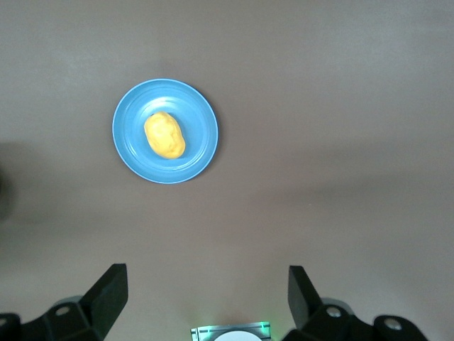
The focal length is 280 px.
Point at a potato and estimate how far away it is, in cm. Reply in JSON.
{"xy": [165, 136], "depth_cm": 49.5}
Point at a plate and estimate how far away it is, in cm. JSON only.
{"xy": [131, 153], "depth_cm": 54.0}
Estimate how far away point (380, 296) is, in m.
0.661
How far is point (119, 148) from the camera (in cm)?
53.0
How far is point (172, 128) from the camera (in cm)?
49.7
